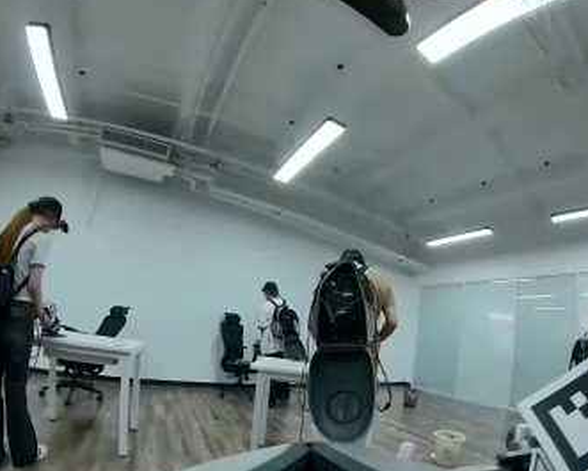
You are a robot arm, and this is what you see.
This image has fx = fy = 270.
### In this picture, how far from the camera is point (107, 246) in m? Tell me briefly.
In this image, the depth of point (107, 246) is roughly 3.19 metres.

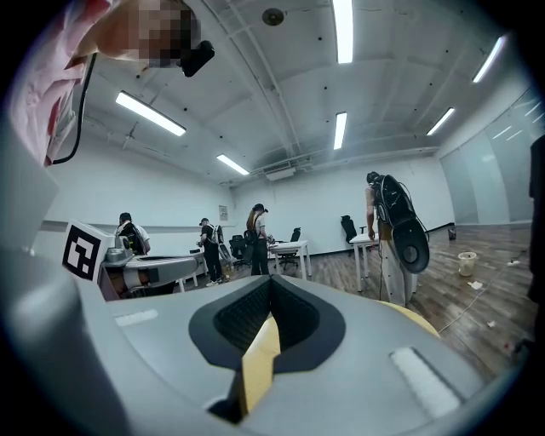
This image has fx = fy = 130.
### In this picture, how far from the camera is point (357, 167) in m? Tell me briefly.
In this image, the depth of point (357, 167) is roughly 3.47 metres.

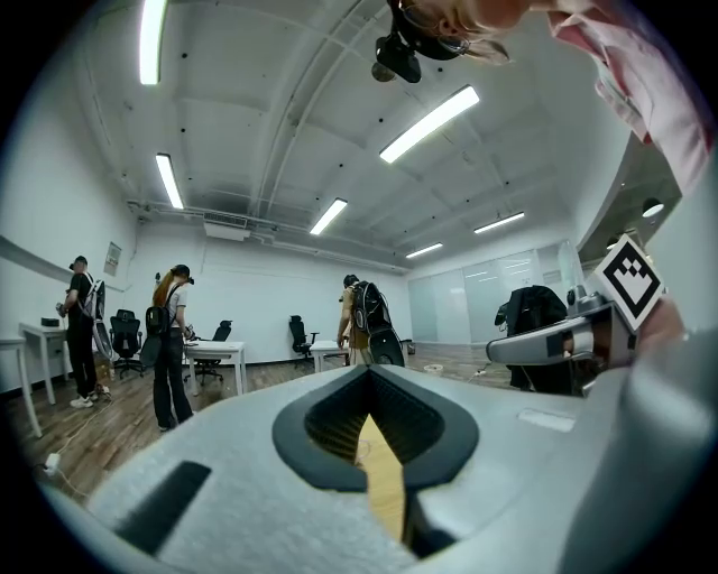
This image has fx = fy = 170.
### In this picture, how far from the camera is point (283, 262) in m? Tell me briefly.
In this image, the depth of point (283, 262) is roughly 3.86 metres.

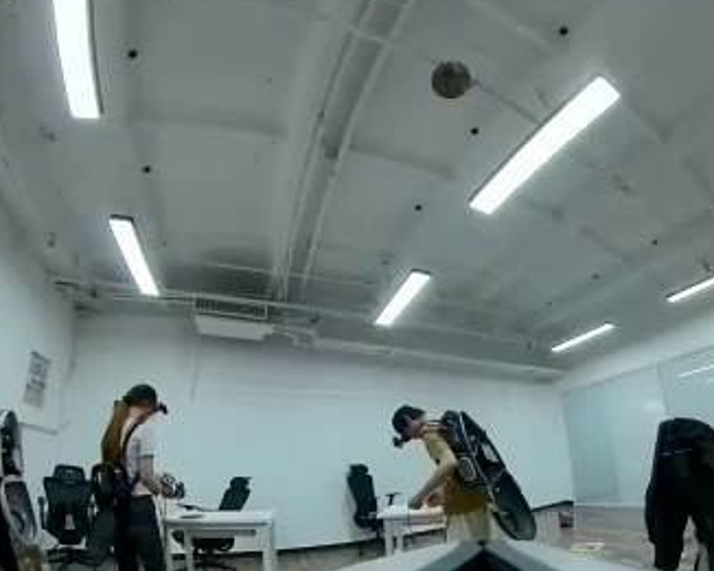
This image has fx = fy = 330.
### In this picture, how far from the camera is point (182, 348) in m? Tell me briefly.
In this image, the depth of point (182, 348) is roughly 4.42 metres.

